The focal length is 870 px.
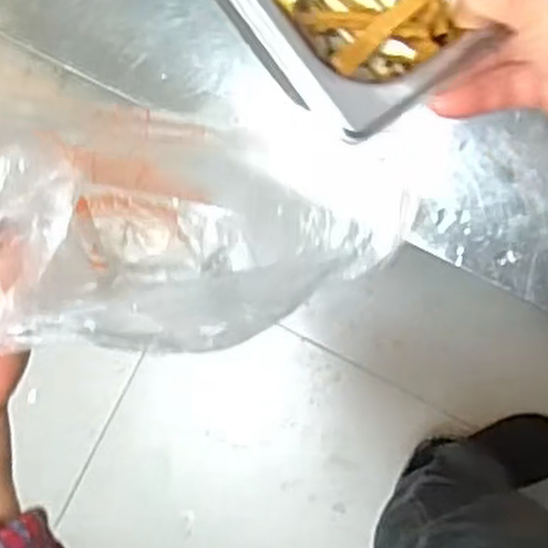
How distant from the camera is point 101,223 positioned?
46.9cm

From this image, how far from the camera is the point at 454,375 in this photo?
134.5 centimetres

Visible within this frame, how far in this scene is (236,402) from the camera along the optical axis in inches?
53.65

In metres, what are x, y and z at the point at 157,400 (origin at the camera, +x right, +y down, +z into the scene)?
(-0.182, 0.197, 1.368)

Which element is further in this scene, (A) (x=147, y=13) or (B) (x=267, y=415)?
(B) (x=267, y=415)

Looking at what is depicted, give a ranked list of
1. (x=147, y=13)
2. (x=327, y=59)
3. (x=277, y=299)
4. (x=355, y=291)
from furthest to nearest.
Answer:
(x=355, y=291) > (x=147, y=13) > (x=277, y=299) > (x=327, y=59)

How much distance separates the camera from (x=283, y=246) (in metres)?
0.506

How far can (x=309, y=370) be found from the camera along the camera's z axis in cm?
134.4

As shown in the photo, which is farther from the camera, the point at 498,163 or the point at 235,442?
the point at 235,442

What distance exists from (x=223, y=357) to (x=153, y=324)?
2.941ft

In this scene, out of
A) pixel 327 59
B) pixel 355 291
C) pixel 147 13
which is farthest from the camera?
pixel 355 291

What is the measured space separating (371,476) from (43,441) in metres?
0.513

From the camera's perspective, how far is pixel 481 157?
524 millimetres

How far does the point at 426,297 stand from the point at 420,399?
0.156 m

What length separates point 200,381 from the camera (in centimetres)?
135.8

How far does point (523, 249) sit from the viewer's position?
52.9 cm

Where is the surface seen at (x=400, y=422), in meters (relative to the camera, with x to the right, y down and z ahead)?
(0.191, 0.224, 1.341)

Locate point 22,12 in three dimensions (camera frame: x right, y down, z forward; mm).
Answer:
(-164, -171, 560)

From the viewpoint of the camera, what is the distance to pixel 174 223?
0.484 metres

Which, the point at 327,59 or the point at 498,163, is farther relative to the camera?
the point at 498,163

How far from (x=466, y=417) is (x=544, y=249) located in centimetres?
86.9

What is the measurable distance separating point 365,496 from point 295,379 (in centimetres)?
20.6

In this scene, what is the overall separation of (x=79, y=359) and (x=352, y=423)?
0.434 metres
